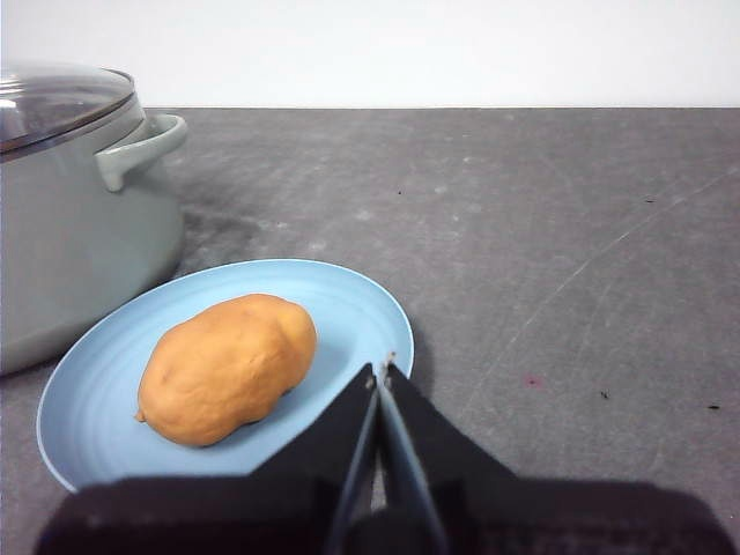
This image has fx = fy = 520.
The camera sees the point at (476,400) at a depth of 28.5 cm.
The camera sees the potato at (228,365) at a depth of 24.8 cm.
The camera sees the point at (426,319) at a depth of 34.7 cm.
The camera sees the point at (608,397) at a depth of 28.0 cm.
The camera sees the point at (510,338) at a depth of 32.4 cm.
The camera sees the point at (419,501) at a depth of 8.1 cm.
